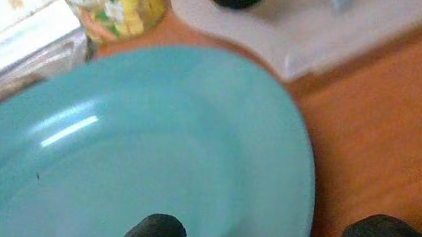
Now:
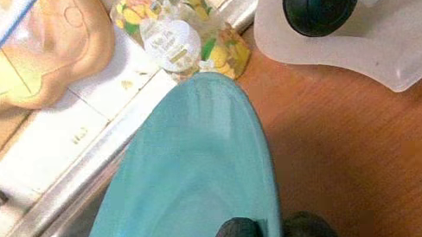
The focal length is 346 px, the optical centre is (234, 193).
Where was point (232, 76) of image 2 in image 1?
[140, 29]
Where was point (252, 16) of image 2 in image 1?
out of view
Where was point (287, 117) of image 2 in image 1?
hidden
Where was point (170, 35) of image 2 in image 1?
out of view
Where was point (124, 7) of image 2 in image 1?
out of view
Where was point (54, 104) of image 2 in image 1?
out of view
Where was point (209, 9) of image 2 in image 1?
out of view
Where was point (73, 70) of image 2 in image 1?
out of view
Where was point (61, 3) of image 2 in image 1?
out of view
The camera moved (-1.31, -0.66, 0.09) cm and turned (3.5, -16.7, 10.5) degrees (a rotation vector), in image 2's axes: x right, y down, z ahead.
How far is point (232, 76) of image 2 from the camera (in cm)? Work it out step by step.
In image 1: (140, 29)
Lens distortion: small
Without the rotation = (140, 29) rotated by (-3.5, 16.7, -10.5) degrees = (219, 70)
Parallax in x = 219 - 232 = -13 px
Pixels from centre = 219 - 234 = -15 px
Depth = (focal length * move right - pixels from centre * move ahead) / parallax = (346 * (-1.31) - (-15) * 0.09) / (-13) = (-453.26 - (-1.35)) / (-13) = -451.91 / (-13) = 34.8 cm
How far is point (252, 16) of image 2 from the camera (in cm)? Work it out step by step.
In image 1: out of view, so can't triangulate
Depth ~ 38.4 cm
